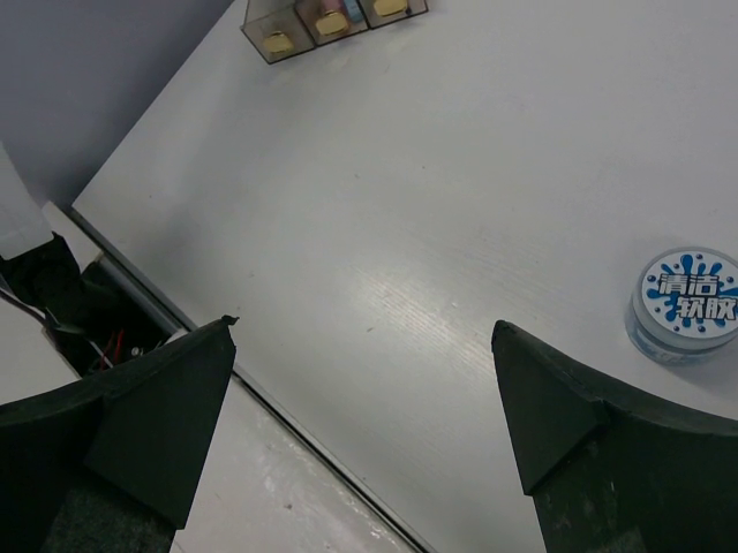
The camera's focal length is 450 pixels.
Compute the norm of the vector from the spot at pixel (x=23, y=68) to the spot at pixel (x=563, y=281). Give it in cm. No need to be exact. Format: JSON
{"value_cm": 74}

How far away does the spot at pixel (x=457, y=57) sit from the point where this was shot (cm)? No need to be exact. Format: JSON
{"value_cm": 51}

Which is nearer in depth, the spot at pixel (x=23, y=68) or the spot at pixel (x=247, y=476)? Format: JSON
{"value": "spot at pixel (x=247, y=476)"}

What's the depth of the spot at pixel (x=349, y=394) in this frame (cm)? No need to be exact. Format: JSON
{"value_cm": 41}

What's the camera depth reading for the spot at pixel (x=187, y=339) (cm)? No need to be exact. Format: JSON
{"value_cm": 12}

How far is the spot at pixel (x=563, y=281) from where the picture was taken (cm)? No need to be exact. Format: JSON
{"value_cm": 38}

